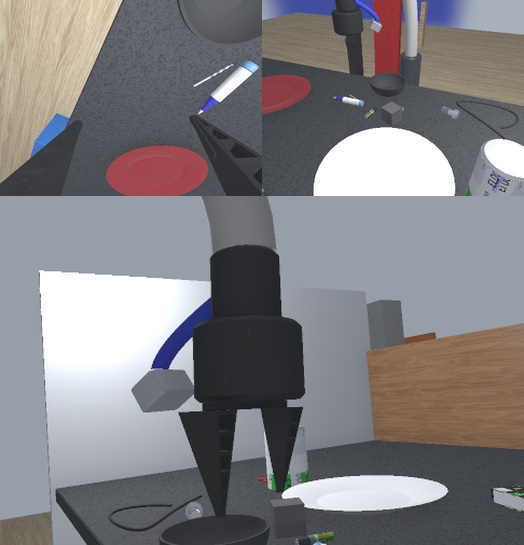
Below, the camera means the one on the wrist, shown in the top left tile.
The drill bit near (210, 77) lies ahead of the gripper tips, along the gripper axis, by 8.4 centimetres.
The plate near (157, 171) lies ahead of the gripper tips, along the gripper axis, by 8.0 centimetres.
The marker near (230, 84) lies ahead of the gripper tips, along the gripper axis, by 7.2 centimetres.
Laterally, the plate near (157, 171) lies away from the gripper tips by 6.0 centimetres to the right.
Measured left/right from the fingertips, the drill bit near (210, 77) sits 10.7 centimetres to the right.
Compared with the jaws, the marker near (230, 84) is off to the right.
